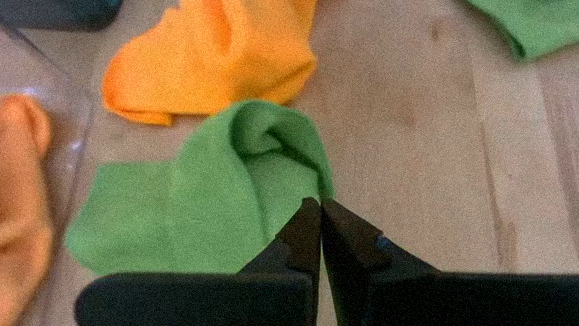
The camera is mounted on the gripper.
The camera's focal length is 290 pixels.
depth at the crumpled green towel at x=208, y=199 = 16.3 centimeters
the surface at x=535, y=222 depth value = 19.3 centimeters
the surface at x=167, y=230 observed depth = 16.1 centimeters
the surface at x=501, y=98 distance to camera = 22.0 centimeters
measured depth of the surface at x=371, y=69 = 23.8 centimeters
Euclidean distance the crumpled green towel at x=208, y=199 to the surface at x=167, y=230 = 2.8 centimeters
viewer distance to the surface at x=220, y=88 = 20.6 centimeters
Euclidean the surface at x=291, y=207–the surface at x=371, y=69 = 13.8 centimeters
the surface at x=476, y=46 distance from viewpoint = 23.4 centimeters
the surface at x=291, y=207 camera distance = 17.3 centimeters
